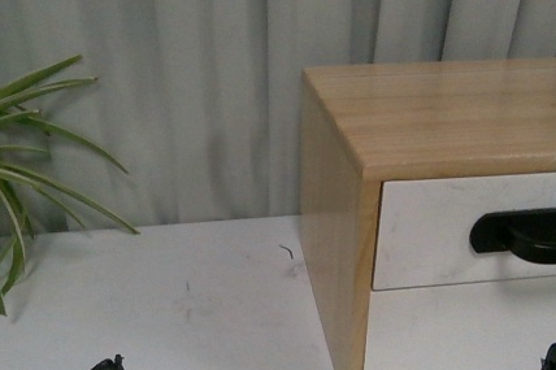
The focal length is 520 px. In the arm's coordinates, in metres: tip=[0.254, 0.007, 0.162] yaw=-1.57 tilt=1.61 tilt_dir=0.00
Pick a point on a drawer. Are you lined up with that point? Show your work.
Drawer: at (426, 214)
Spot straight below the gripper: below the image
Error right in the image: about 0.089 m
Error up in the image: about 0.207 m
Image right, in the arm's axes = (cos(yaw), sin(yaw)) = (cos(-1.57), sin(-1.57)) = (0.001, -1.000)
Image up, in the arm's axes = (-sin(yaw), cos(yaw)) = (1.000, 0.001)
Move = error right * image right + error up * image up = 0.089 * (0.001, -1.000) + 0.207 * (1.000, 0.001) = (0.207, -0.089) m
New position = tip + move = (0.254, 0.007) + (0.207, -0.089) = (0.461, -0.082) m
Length of the move = sqrt(0.207^2 + (-0.089)^2) = 0.225 m
Lined up (within 0.02 m)? 0.225 >= 0.02, so no
